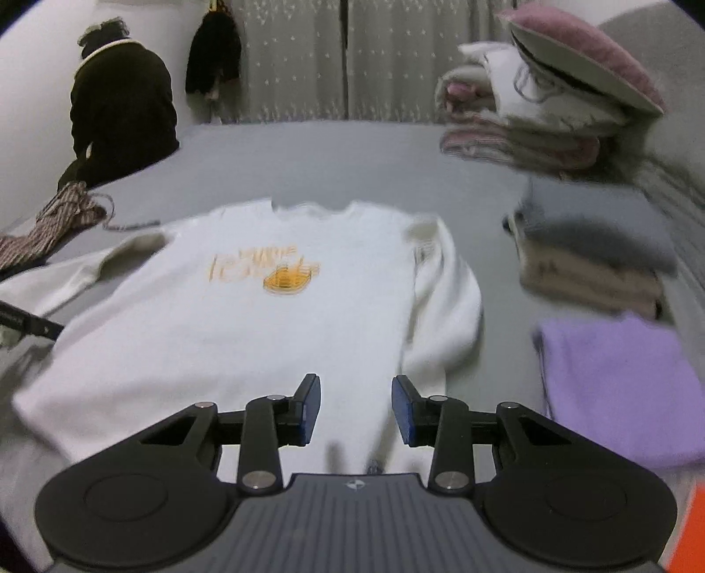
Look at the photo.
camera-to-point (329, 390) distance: 9.0in.
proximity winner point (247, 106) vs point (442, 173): Point (442, 173).
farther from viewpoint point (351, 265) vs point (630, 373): Point (351, 265).
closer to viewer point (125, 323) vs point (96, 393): Point (96, 393).
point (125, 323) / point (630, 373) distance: 18.9in.
